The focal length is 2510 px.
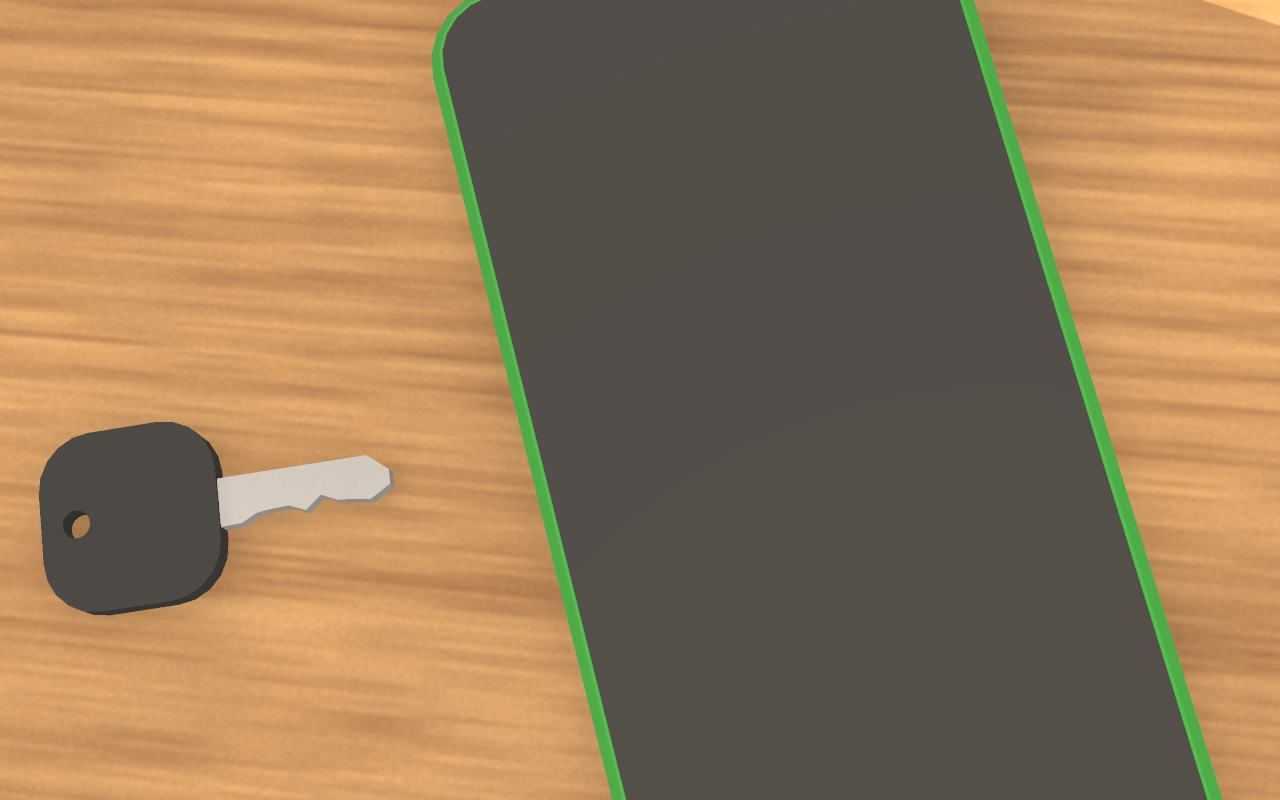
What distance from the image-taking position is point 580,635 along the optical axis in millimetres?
335

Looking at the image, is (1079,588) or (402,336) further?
(402,336)

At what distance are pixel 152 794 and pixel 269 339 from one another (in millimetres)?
66

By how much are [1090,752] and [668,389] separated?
7.4 cm

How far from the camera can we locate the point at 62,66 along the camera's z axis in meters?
0.374

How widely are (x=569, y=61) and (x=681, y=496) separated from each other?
6.5 cm

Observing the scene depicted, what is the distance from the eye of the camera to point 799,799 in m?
0.326

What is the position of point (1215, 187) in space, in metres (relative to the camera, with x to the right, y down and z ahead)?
(0.079, -0.029, 0.345)

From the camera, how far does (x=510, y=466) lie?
0.350m

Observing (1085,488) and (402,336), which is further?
(402,336)

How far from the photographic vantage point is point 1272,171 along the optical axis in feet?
1.130

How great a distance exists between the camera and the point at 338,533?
1.153ft

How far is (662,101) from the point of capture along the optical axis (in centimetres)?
35.0

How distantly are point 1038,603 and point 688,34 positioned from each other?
0.093m

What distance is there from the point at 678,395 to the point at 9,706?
10.4 centimetres

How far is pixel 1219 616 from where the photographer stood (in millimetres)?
332

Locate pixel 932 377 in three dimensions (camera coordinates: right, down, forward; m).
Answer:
(0.039, -0.003, 0.336)

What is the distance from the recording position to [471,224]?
1.154 feet

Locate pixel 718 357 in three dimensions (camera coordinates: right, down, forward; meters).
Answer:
(0.011, -0.006, 0.341)

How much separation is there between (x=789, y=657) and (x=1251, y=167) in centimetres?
9.3
